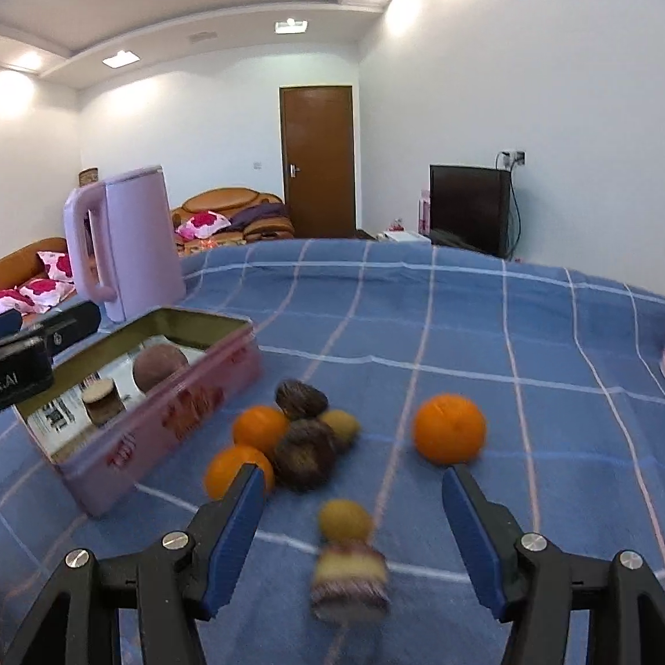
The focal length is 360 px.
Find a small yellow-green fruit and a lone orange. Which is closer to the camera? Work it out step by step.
Small yellow-green fruit: pixel (345, 518), depth ~ 16.2 cm
Lone orange: pixel (450, 428), depth ~ 19.9 cm
Depths: 16.2 < 19.9
Closer to the camera: small yellow-green fruit
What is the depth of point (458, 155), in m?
1.84
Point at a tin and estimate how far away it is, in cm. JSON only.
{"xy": [162, 437], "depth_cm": 21.7}
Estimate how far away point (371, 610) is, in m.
0.12
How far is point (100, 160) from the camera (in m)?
2.93
